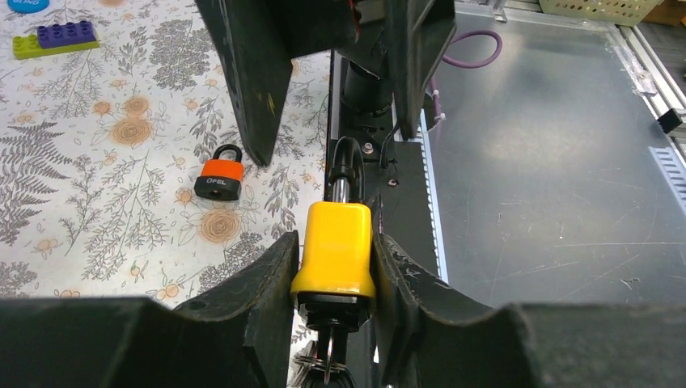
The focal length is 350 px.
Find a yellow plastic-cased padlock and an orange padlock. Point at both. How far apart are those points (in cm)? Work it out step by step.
Yellow plastic-cased padlock: at (336, 254), depth ≈ 11.4 cm
Orange padlock: at (218, 182), depth ≈ 36.4 cm
Difference across the image ≈ 13.5 cm
Depth difference = 36.4 − 11.4 = 25.0 cm
Total distance = √(difference across the image² + depth difference²) = √(13.5² + 25.0²) = 28.4 cm
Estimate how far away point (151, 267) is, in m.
0.34
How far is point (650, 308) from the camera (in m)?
0.03
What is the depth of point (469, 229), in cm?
39.7
